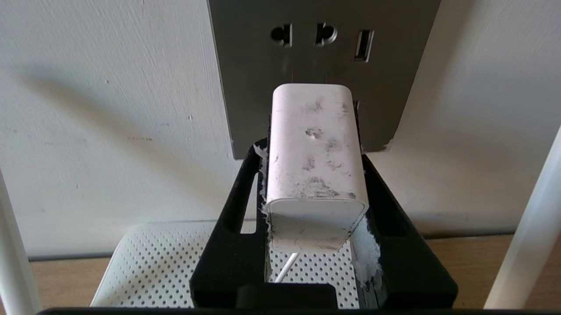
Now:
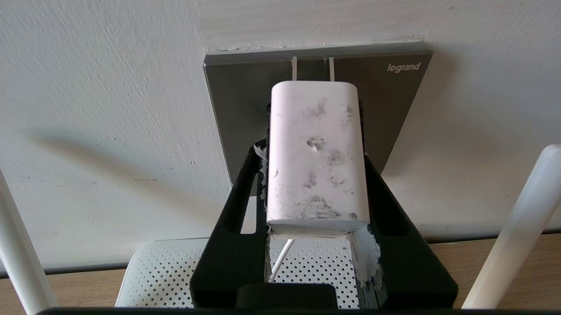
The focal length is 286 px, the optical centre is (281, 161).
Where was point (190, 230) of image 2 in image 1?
[187, 211]
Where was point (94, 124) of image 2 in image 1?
[86, 61]
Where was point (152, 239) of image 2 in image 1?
[145, 221]
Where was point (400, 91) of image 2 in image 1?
[417, 18]
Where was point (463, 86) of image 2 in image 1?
[484, 24]
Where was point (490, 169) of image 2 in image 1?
[515, 138]
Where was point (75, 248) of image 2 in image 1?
[62, 229]
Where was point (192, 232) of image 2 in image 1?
[189, 213]
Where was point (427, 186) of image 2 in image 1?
[444, 159]
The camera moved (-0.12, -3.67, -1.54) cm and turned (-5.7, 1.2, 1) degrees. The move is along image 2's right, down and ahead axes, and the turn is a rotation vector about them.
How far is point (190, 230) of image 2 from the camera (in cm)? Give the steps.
Same point in image 1: (187, 211)
Lens distortion: small
Corrected for the turn = (187, 211) rotated by (5.7, -1.2, -1) degrees = (182, 184)
Disparity in y = 184 - 230 = -46 px
Pixels from centre = 184 - 161 = 23 px
Depth = (focal length · move down - pixels from centre · move ahead) / disparity = (286 · (-3.67) - 23 · (-1.54)) / (-46) = (-1049.62 - (-35.42)) / (-46) = -1014.2 / (-46) = 22.0 cm
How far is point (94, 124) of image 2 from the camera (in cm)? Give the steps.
Same point in image 1: (86, 61)
Lens distortion: small
Corrected for the turn = (86, 61) rotated by (5.7, -1.2, -1) degrees = (67, 30)
Disparity in y = 30 - 124 = -94 px
Pixels from centre = 30 - 161 = -131 px
Depth = (focal length · move down - pixels from centre · move ahead) / disparity = (286 · (-3.67) - (-131) · (-1.54)) / (-94) = (-1049.62 - 201.74) / (-94) = -1251.36 / (-94) = 13.3 cm
